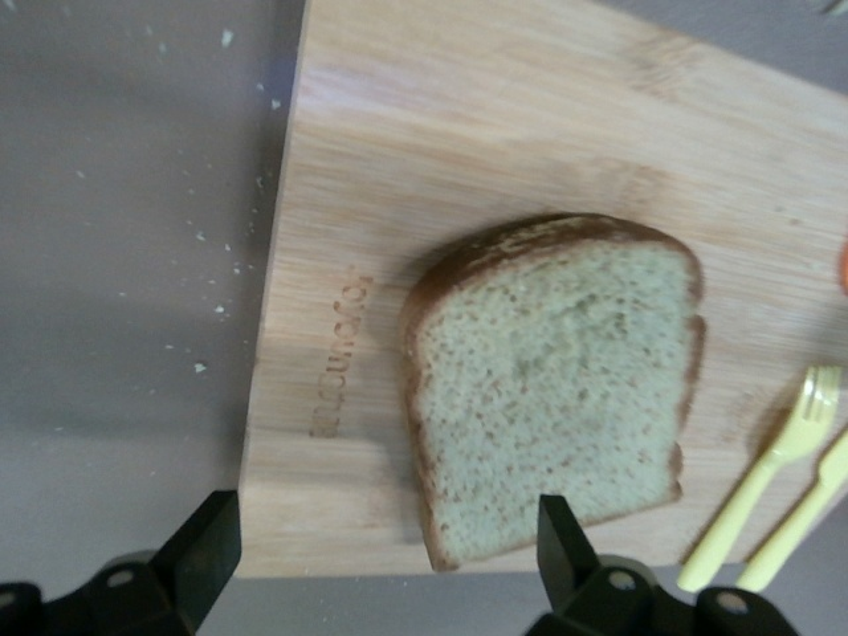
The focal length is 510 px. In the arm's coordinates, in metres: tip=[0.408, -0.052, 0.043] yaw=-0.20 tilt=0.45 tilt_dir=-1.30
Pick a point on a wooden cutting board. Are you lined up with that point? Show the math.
Wooden cutting board: at (448, 119)
Going straight down, the gripper lands at: (377, 434)
Error right in the picture ≈ 0.025 m
Error up in the picture ≈ 0.111 m
Picture right, in the arm's axes = (cos(yaw), sin(yaw)) = (cos(-0.20), sin(-0.20)) = (0.980, -0.199)
Picture up, in the arm's axes = (-sin(yaw), cos(yaw)) = (0.199, 0.980)
Move = error right * picture right + error up * picture up = 0.025 * (0.980, -0.199) + 0.111 * (0.199, 0.980) = (0.047, 0.104) m
New position = tip + move = (0.408, -0.052) + (0.047, 0.104) = (0.455, 0.052) m
Length of the move = sqrt(0.047^2 + 0.104^2) = 0.114 m
Lined up (within 0.02 m)? 0.114 >= 0.02, so no
